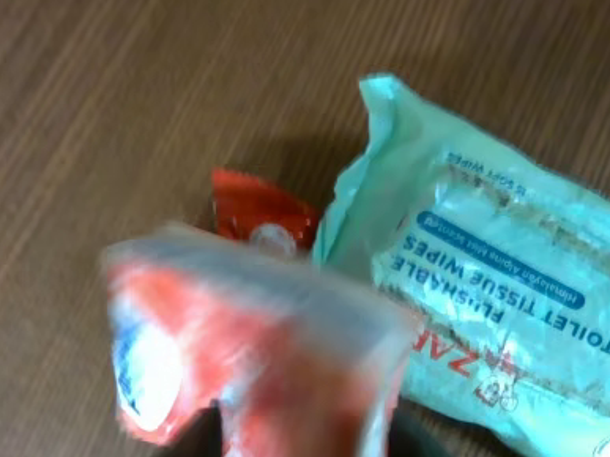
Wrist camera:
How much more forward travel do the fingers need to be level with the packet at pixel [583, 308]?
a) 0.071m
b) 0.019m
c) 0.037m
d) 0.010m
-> c
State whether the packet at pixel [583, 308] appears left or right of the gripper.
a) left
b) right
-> b
